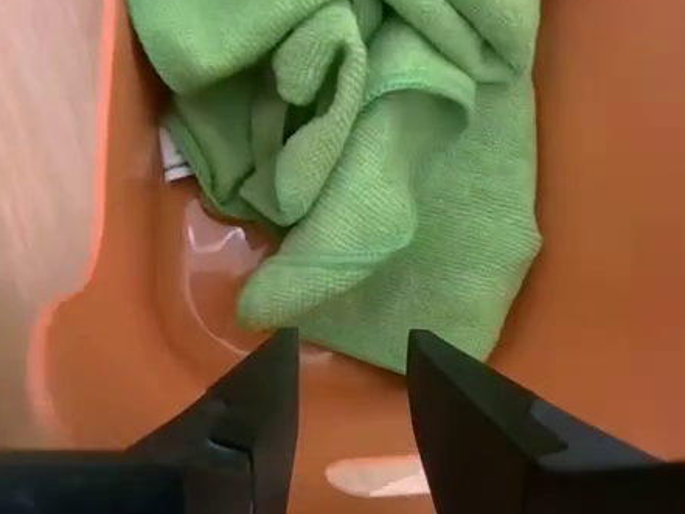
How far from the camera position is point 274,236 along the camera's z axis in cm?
20.3

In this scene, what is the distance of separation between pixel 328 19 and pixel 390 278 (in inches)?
3.64

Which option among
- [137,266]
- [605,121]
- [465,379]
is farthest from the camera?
[605,121]

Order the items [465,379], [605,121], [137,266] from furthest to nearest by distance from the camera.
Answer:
[605,121] → [137,266] → [465,379]

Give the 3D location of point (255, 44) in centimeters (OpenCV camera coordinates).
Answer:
(-2.4, -5.8, 13.6)

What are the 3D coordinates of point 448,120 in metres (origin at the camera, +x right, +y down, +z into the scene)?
(0.037, -0.048, 0.180)

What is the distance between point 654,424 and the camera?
6.37 inches

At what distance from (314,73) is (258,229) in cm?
7.6

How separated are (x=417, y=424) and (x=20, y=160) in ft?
0.588

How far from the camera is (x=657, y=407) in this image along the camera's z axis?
0.164 metres

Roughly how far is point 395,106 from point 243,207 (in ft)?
0.223

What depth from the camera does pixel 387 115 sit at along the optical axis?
0.159 meters

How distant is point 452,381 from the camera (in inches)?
3.22

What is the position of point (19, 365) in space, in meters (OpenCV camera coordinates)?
(-0.121, 0.041, 0.181)

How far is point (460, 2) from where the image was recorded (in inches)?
6.83

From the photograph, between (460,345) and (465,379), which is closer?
(465,379)

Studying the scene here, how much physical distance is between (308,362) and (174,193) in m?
0.085

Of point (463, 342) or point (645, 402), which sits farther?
point (463, 342)

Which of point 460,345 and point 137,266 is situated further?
point 460,345

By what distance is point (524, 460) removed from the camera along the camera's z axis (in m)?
0.062

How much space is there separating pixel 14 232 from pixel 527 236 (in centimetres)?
19.8

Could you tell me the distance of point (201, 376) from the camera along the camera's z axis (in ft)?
0.592

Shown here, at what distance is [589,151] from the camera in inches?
7.75
